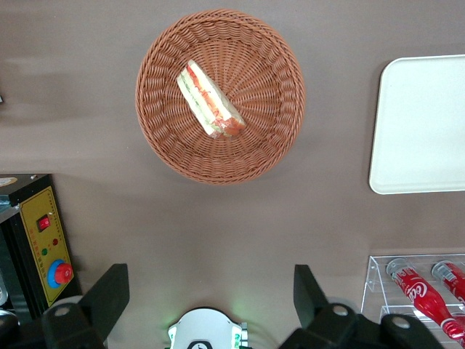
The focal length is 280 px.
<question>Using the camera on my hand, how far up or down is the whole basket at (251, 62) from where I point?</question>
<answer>up: 0.199 m</answer>
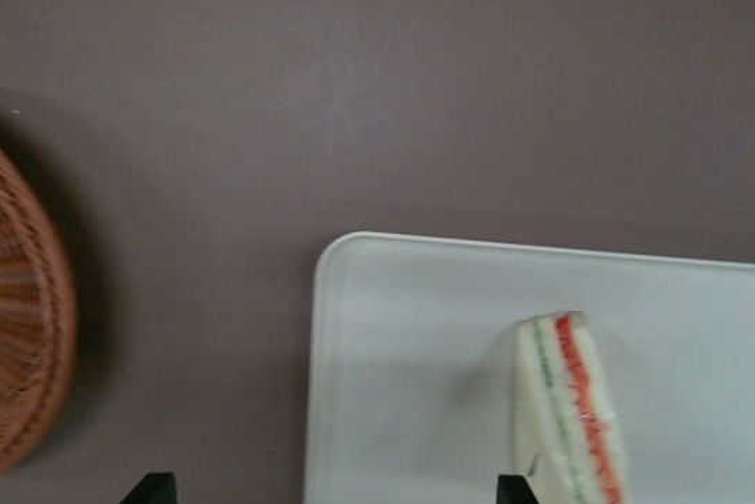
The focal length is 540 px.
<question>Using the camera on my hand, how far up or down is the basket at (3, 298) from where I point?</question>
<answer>up: 0.021 m</answer>
